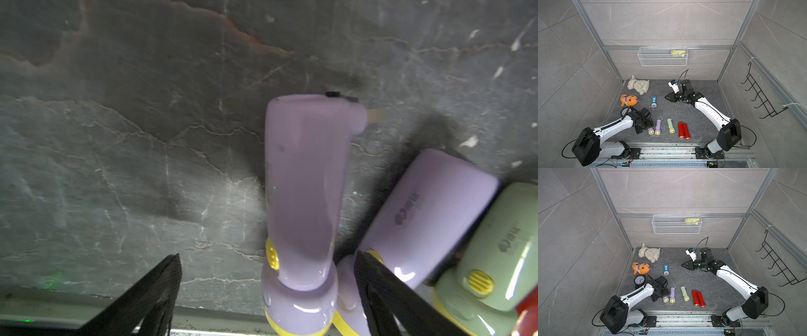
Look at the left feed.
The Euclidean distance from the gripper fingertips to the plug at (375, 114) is 9.5 cm.
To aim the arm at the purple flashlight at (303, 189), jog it 1.4 cm right and 4.2 cm up.
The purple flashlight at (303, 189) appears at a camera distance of 7.9 cm.
